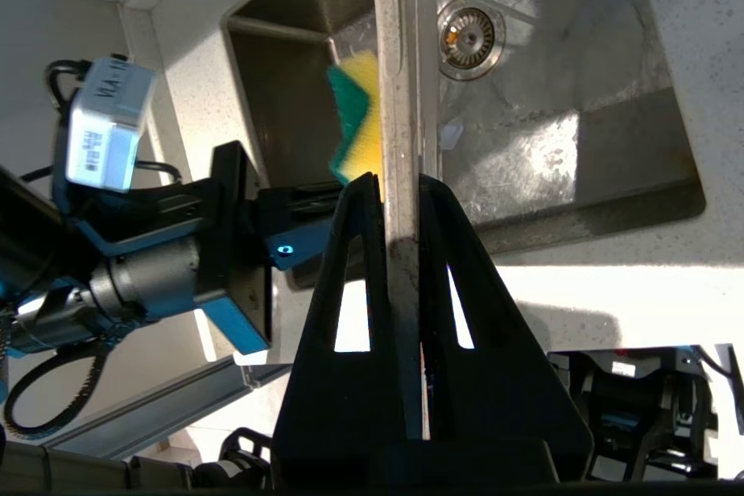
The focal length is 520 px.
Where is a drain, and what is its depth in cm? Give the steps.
Position in the image: (471, 30)
Edge pixels: (471, 2), (471, 79)
Span in the image = 79 - 2 = 77 px
Real span ~ 10.5 cm
Distance = focal length * real span / span in the image = 520 * 10.5 / 77 = 70.9 cm
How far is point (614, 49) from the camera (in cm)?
59.1
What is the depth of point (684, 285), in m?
0.42
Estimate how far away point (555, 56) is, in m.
0.64
